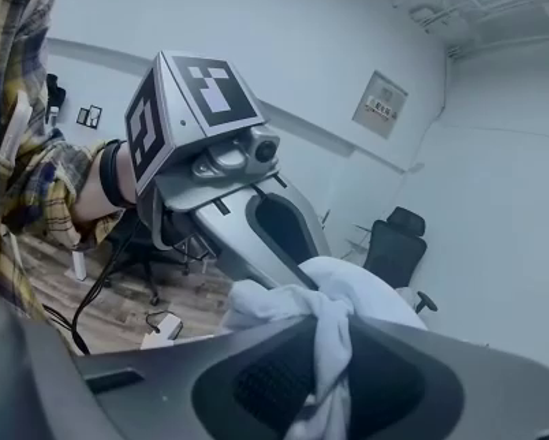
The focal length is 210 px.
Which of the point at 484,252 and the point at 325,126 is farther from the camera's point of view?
the point at 325,126

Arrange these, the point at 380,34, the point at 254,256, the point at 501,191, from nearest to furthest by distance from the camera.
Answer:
the point at 254,256, the point at 501,191, the point at 380,34

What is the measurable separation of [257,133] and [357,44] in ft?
6.52

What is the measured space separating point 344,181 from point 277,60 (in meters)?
1.23

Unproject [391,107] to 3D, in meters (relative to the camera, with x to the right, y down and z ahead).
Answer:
(1.052, -1.089, 1.568)

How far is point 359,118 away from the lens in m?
1.61

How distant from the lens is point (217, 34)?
128.9cm

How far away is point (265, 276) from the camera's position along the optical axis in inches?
4.63

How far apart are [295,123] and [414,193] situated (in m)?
1.30

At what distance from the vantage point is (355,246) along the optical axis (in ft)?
7.27

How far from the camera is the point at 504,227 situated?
0.79 meters

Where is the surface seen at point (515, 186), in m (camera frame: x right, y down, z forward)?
(1.521, -0.206, 0.732)

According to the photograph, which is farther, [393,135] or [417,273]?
[393,135]

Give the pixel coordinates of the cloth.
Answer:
(332, 345)

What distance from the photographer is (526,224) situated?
645 mm

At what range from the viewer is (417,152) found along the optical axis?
1.69 metres

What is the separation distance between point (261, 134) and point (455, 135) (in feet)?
6.65

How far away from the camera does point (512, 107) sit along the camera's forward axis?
72.4cm
